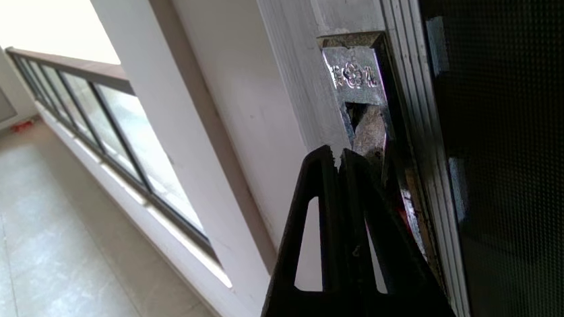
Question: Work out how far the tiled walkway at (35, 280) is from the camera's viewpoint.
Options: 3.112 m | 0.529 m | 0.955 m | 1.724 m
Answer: 3.112 m

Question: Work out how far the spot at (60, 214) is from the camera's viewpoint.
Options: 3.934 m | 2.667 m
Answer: 3.934 m

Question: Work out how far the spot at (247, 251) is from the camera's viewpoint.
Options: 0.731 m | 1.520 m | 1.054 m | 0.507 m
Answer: 1.054 m

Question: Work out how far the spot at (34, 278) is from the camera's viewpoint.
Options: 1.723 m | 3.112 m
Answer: 3.112 m

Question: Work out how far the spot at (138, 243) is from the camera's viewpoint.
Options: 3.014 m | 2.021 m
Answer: 3.014 m

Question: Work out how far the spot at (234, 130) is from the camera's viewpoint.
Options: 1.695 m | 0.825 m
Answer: 0.825 m

